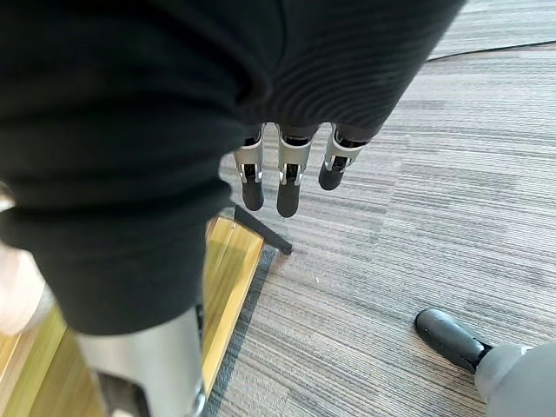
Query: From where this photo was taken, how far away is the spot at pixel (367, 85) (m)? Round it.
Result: 0.07
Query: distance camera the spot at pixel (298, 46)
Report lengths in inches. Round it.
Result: 2
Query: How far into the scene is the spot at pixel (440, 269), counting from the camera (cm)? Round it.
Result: 51
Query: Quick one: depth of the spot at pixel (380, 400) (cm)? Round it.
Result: 48
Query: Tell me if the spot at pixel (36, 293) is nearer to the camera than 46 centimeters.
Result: Yes
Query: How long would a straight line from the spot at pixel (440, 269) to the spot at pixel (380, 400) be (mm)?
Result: 272
